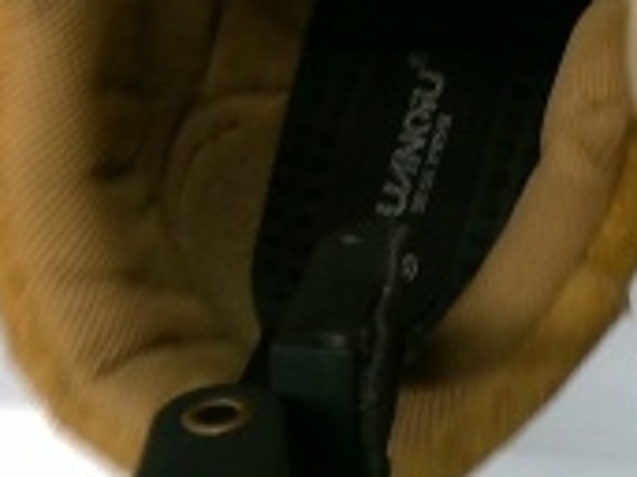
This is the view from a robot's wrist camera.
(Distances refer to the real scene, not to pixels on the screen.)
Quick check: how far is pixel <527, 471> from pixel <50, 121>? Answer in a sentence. The Euclidean distance from pixel <527, 471> to pixel <50, 121> measures 0.187m.
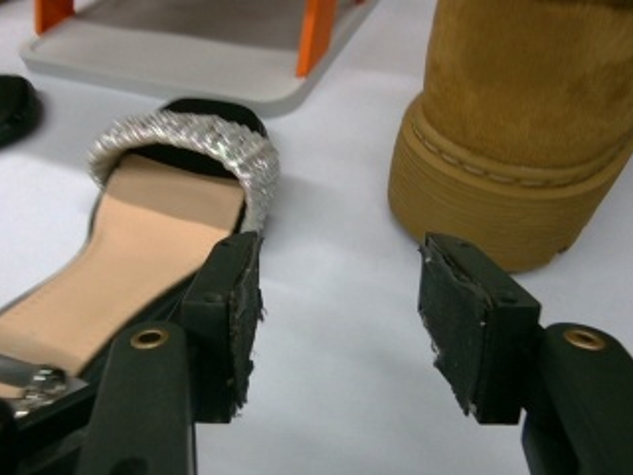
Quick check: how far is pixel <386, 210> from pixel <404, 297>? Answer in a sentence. The Euclidean distance from pixel <386, 210> to pixel <404, 297> measures 0.049m.
